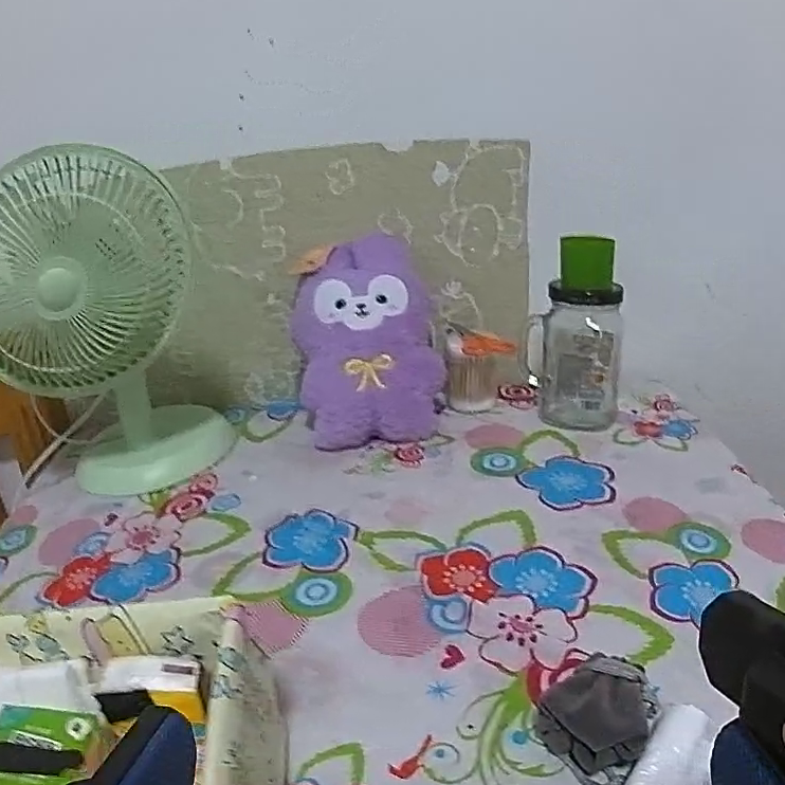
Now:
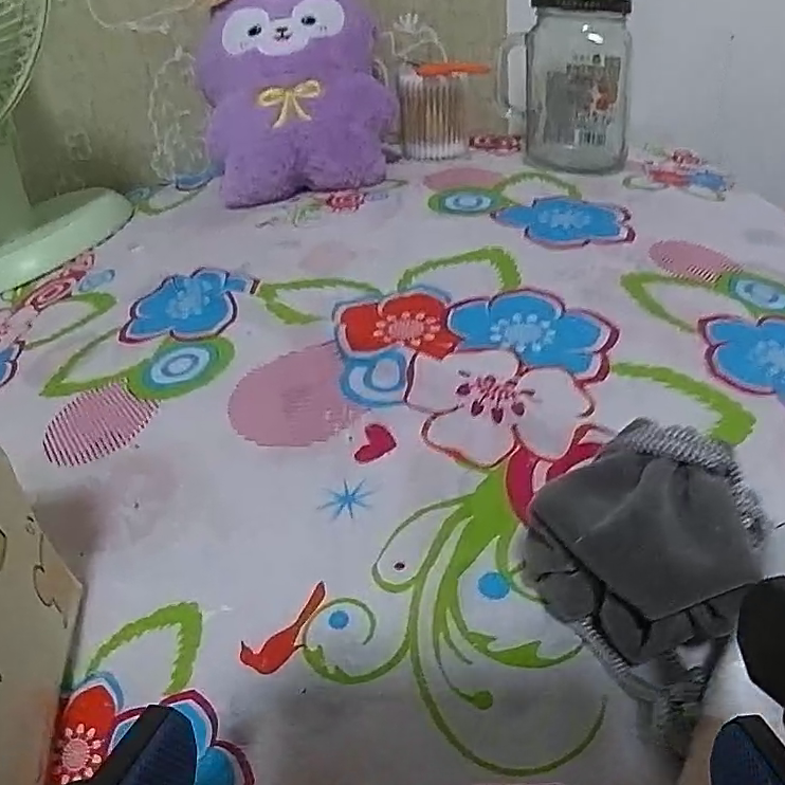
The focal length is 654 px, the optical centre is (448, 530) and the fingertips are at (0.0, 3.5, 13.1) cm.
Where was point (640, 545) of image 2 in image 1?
[592, 717]
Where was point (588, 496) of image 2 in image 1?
[568, 693]
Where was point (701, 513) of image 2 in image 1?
[622, 702]
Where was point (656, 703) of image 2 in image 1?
out of view
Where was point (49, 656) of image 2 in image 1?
[278, 770]
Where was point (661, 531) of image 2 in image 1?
[602, 710]
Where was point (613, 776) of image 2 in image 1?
out of view
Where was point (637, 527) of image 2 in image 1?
[591, 708]
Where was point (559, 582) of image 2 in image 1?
[552, 735]
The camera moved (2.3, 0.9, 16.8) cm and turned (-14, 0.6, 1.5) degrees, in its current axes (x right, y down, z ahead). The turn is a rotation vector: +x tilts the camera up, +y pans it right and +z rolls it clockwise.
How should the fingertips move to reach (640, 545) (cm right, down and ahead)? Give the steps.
Match in image 1: (592, 717)
Lens distortion: too large to triangulate
Estimated depth ≈ 13.8 cm
Right of the camera = (x - centre x) · depth / focal length = (640 - 448) · 13.8 / 654 = 4.1 cm
Down from the camera = (y - centre y) · depth / focal length = (545 - 530) · 13.8 / 654 = 0.3 cm
From the fingertips = (right, down, depth) - fingertips = (4.1, 0.3, 13.8) - (0.0, 3.5, 13.1) = (4.1, -3.2, 0.7) cm
Would closing now pinch that exact spot? no
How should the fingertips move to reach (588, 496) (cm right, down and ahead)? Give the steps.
Match in image 1: (568, 693)
Lens distortion: too large to triangulate
Estimated depth ≈ 14.7 cm
Right of the camera = (x - centre x) · depth / focal length = (588 - 448) · 14.7 / 654 = 3.1 cm
Down from the camera = (y - centre y) · depth / focal length = (496 - 530) · 14.7 / 654 = -0.8 cm
From the fingertips = (right, down, depth) - fingertips = (3.1, -0.8, 14.7) - (0.0, 3.5, 13.1) = (3.1, -4.3, 1.6) cm
Would closing now pinch that exact spot? no
